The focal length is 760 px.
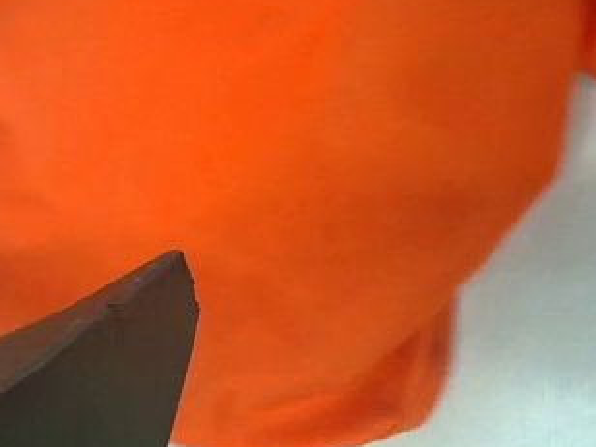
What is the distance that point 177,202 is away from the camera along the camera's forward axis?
32.3 cm

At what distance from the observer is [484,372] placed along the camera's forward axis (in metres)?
0.301

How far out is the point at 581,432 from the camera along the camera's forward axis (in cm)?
28.6

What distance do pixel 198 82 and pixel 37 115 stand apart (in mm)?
81

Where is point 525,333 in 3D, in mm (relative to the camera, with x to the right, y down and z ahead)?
(90, 44, 292)

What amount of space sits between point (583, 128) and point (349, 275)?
106 mm

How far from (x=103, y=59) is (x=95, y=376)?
24.5cm

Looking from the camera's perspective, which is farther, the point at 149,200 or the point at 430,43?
the point at 149,200

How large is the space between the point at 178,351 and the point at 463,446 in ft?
0.647

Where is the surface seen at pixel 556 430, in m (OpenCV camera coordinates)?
(0.101, 0.082, 0.290)

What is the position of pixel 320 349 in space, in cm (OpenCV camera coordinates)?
(0.9, 4.8, 29.7)

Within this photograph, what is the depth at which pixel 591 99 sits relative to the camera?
273 millimetres

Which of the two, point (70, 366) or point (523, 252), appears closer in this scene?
point (70, 366)

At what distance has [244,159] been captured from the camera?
1.003 feet

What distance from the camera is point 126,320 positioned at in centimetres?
12.1

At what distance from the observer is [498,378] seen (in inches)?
11.76

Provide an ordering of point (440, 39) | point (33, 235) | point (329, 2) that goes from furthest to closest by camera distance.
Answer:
1. point (33, 235)
2. point (329, 2)
3. point (440, 39)

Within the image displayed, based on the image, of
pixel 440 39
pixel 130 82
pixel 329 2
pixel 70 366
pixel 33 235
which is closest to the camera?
pixel 70 366

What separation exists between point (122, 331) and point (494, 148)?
17.1cm

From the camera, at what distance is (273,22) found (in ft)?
0.968

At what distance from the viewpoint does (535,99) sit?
0.251 metres

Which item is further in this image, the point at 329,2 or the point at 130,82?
the point at 130,82
